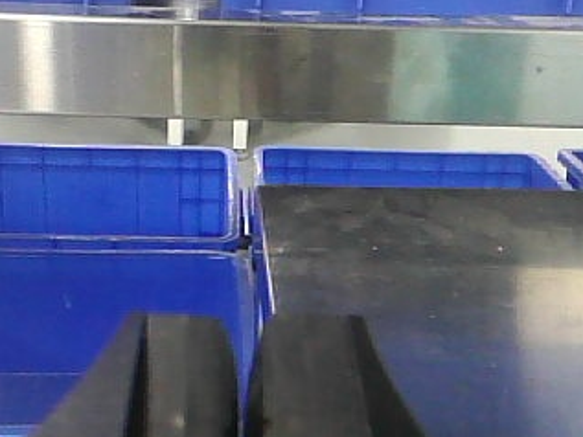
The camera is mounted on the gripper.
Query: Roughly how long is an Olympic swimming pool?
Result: 50 metres
Query: What's the distance to pixel (394, 13) from the camera position, in centimetres?
Result: 59.2 cm.
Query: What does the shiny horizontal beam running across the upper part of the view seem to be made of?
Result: It seems to be made of metal, probably stainless steel.
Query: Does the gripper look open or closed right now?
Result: It looks closed or nearly so, with its two dark fingers close together.
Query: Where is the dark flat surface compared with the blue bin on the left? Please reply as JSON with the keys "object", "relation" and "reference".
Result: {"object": "dark flat surface", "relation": "next to, on the right of", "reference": "blue bin on the left"}
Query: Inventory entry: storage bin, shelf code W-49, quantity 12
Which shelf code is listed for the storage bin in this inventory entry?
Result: W-49
